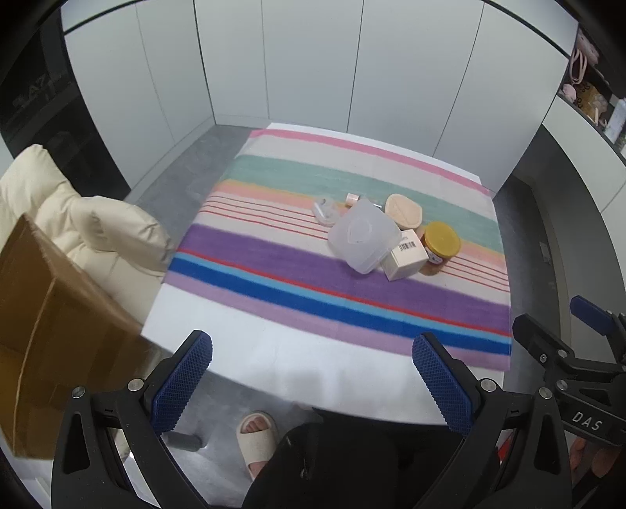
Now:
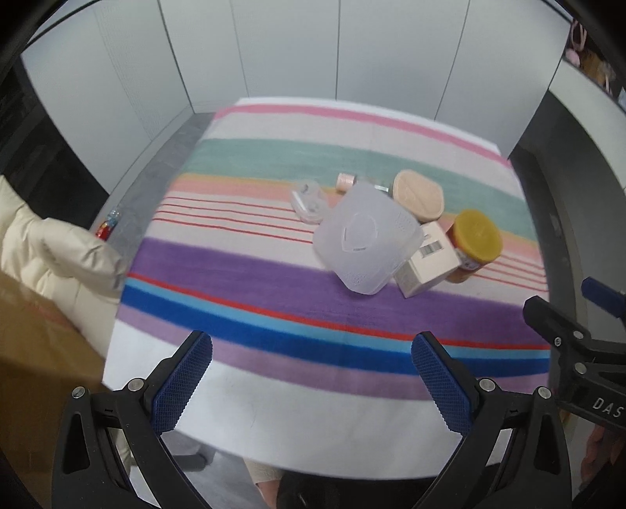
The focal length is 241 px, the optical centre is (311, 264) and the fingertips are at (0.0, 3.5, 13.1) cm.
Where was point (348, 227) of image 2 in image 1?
[352, 227]
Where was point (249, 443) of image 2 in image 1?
[270, 378]
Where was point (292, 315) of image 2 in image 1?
[309, 285]
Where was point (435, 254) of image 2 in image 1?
[409, 249]
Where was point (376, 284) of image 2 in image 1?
[368, 265]
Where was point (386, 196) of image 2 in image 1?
[379, 210]
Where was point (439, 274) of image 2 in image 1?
[412, 262]
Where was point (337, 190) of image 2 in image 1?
[346, 204]
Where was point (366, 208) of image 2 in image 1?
[364, 215]
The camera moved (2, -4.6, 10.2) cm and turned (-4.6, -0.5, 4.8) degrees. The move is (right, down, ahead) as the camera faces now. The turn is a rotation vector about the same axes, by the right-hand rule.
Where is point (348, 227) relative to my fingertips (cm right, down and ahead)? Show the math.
In image 1: (352, 227)
Lens distortion: small
With the camera's turn undone = (352, 227) rotated by (4.6, 0.5, -4.8) degrees = (351, 203)
Shift in y = 203 - 227 = -24 px
Pixels from centre = 203 - 264 = -61 px
Depth = (focal length × move down - pixels from centre × move ahead) / shift = (241 × (-4.6) - (-61) × 10.2) / (-24) = (-1108.6 - (-622.2)) / (-24) = -486.4 / (-24) = 20.3 cm
Right of the camera = (x - centre x) × depth / focal length = (348 - 311) × 20.3 / 241 = 3.1 cm
Down from the camera = (y - centre y) × depth / focal length = (227 - 264) × 20.3 / 241 = -3.1 cm
Offset = (right, down, depth) - fingertips = (3.1, -3.1, 20.3) - (0.0, 3.5, 13.1) = (3.1, -6.6, 7.2) cm
If I closed now, would that point be between the fingertips? no
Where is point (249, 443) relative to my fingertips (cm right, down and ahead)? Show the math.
In image 1: (270, 378)
Lens distortion: too large to triangulate
Depth ≈ 17.3 cm
Right of the camera ≈ -5.7 cm
Down from the camera ≈ 16.6 cm
Offset = (right, down, depth) - fingertips = (-5.7, 16.6, 17.3) - (0.0, 3.5, 13.1) = (-5.7, 13.1, 4.2) cm
If I closed now, would that point be between the fingertips? no
